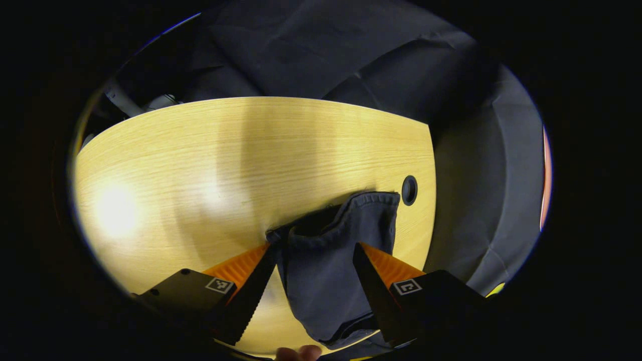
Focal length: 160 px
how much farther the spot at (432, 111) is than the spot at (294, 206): 126 mm
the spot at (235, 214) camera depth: 151 mm
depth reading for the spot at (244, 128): 151 mm
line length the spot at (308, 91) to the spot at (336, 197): 458 mm
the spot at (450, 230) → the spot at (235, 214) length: 464 mm
